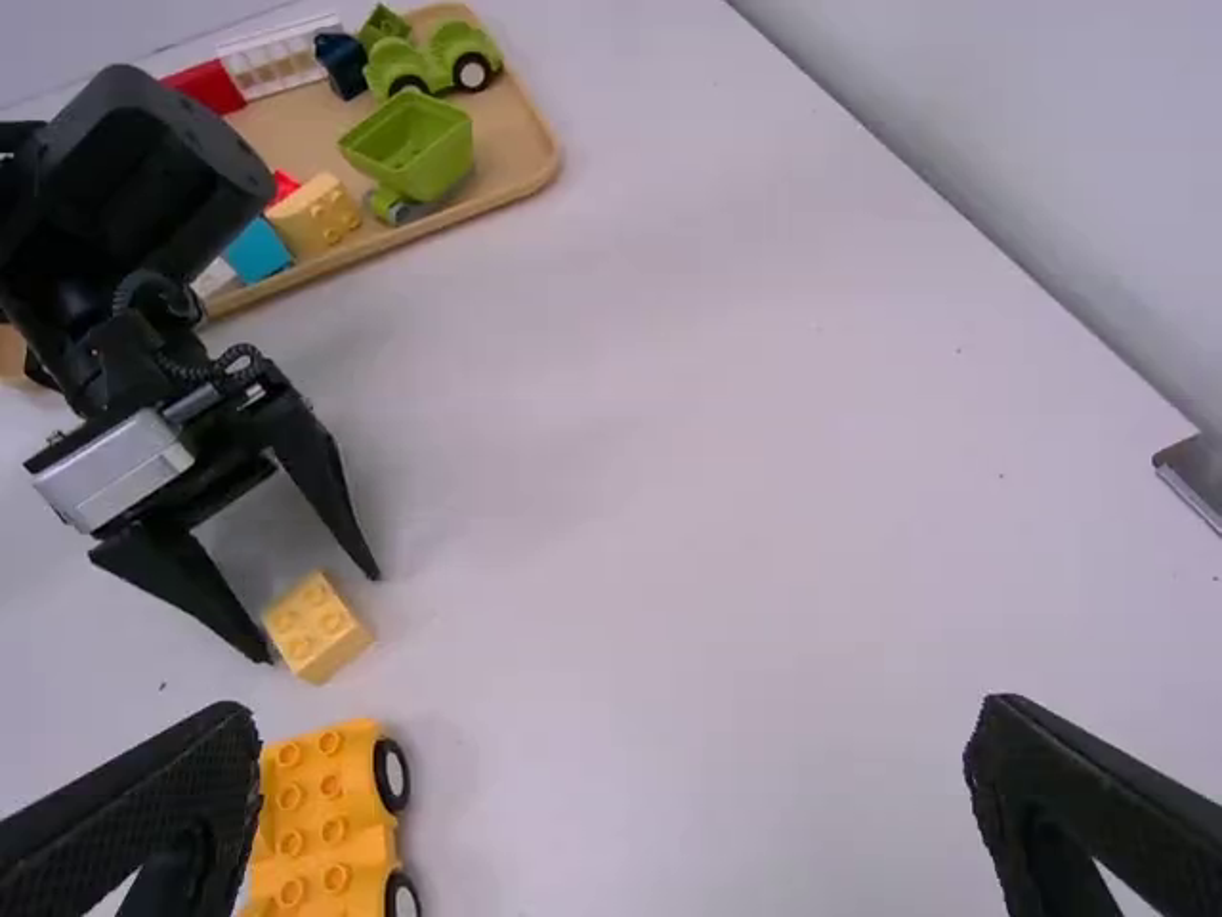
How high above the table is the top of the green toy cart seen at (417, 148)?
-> 2 in
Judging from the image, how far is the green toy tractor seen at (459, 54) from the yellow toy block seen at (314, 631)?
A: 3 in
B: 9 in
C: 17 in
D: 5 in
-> C
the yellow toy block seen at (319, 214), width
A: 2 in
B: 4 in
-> A
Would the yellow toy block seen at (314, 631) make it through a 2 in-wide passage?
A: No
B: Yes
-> B
